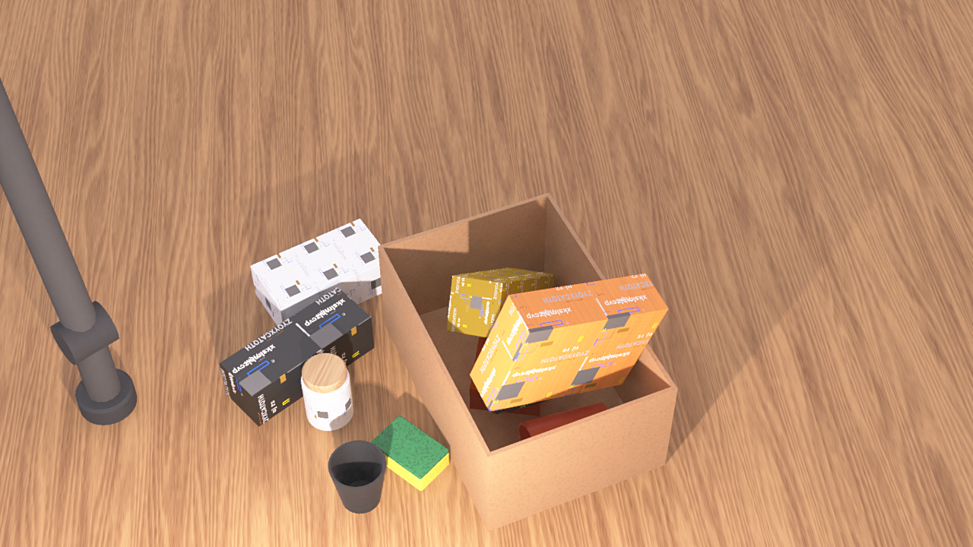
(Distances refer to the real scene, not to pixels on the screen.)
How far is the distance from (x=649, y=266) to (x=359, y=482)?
0.570 meters

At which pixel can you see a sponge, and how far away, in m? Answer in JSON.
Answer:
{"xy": [412, 453], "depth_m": 1.859}

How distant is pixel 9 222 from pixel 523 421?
88.4 centimetres

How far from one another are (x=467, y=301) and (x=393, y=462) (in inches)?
9.29

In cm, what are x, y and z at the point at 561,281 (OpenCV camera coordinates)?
(10.9, 1.2, 204.4)

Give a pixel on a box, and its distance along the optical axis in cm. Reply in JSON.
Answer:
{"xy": [488, 296], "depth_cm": 183.8}

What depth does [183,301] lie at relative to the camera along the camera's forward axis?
6.828ft

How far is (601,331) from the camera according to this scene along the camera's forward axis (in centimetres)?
172.3

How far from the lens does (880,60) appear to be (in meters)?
2.448

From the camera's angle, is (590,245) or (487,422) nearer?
(487,422)

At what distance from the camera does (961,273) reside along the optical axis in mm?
2116

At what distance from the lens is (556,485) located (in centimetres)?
180.5

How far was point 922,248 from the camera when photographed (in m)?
2.150

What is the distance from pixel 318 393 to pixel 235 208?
1.535 feet

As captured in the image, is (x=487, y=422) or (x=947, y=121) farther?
(x=947, y=121)

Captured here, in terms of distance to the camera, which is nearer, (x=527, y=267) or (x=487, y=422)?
(x=487, y=422)

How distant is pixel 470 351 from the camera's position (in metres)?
2.014

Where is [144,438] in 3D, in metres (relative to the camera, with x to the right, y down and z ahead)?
(-0.467, 0.226, 1.917)

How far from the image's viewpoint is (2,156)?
1630 millimetres
